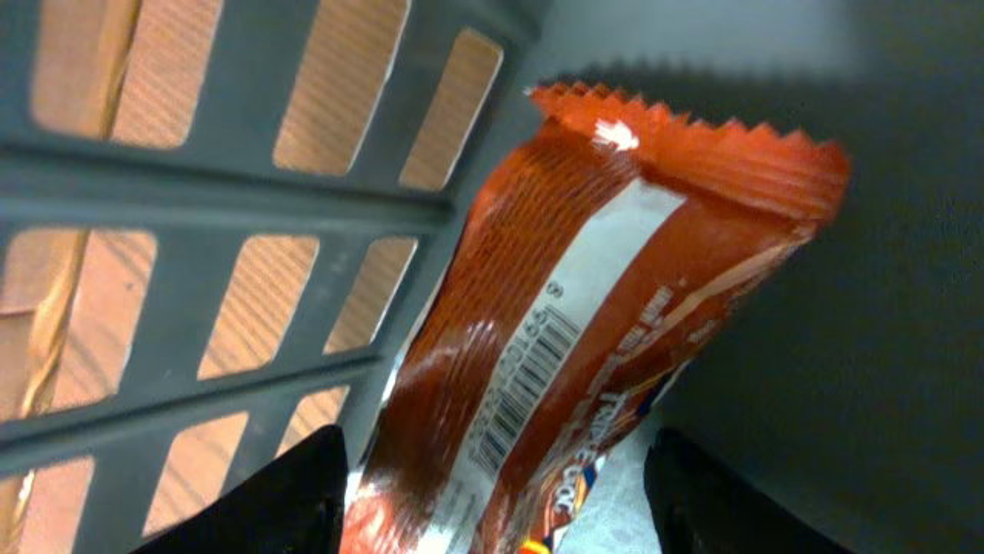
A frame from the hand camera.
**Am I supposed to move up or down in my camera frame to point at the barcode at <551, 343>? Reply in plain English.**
Seen from the hand camera, aiming at the barcode at <551, 343> calls for a shift up.

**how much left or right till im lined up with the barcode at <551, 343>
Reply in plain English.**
The off-center distance of the barcode at <551, 343> from the gripper centerline is 1.0 centimetres right.

